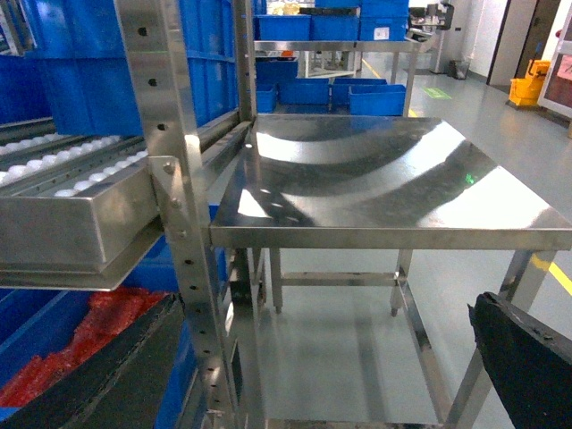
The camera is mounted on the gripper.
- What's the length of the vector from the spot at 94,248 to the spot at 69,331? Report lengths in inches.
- Approximately 26.8 inches
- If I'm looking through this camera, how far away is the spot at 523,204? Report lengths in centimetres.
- Approximately 58.3 centimetres
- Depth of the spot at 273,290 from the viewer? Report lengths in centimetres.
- Approximately 137.4 centimetres
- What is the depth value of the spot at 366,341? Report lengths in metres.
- Approximately 1.322 metres
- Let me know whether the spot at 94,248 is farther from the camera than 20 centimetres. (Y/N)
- Y
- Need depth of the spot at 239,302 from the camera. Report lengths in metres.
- Approximately 0.613 metres
